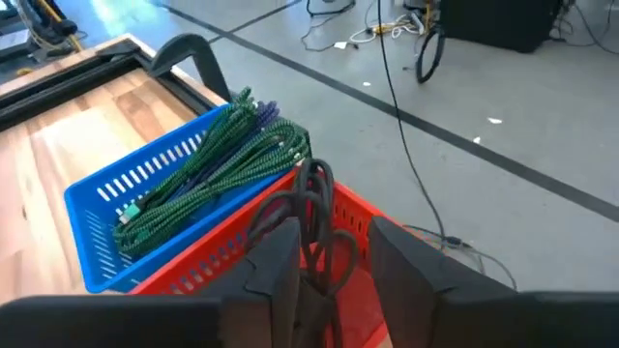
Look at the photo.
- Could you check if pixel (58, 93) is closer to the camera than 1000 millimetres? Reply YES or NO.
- YES
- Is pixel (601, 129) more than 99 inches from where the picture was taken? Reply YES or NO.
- NO
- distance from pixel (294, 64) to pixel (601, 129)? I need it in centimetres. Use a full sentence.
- The 3D distance between pixel (294, 64) and pixel (601, 129) comes to 171.7 centimetres.
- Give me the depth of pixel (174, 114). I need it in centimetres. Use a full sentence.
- The z-distance from the camera to pixel (174, 114) is 40.1 centimetres.
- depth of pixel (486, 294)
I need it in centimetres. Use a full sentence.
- The camera is separated from pixel (486, 294) by 5.9 centimetres.
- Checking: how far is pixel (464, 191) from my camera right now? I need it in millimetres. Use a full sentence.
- Pixel (464, 191) has a depth from the camera of 1285 millimetres.
